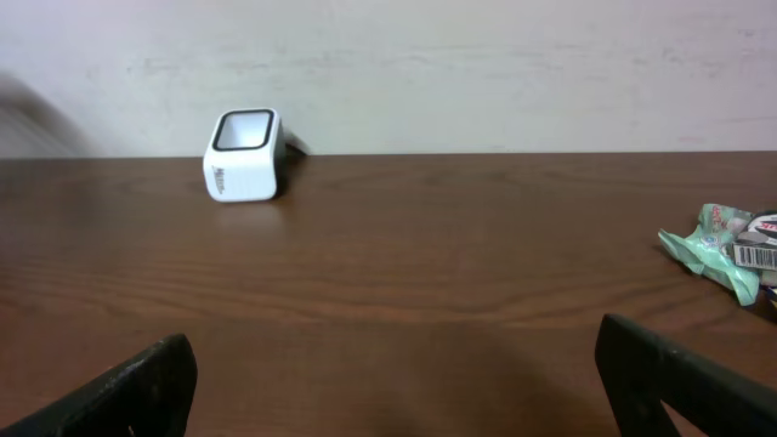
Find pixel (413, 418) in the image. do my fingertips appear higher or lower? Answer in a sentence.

In the image, the fingertips appear higher than pixel (413, 418).

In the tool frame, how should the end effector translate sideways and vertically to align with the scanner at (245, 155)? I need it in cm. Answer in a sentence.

The alignment correction needed for the scanner at (245, 155) in the end effector's frame is 17.3 cm left and 6.1 cm down.

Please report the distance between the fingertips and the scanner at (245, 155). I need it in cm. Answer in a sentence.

The scanner at (245, 155) is located 43.7 cm from the end effector's fingertips.

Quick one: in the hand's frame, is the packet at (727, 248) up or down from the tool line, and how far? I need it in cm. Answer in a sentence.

The up/down offset of the packet at (727, 248) from the tool axis, in the gripper's frame, is 8.9 cm down.

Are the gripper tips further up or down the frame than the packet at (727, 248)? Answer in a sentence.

The gripper tips are further down in the frame.

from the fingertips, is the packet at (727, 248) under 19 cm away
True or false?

False

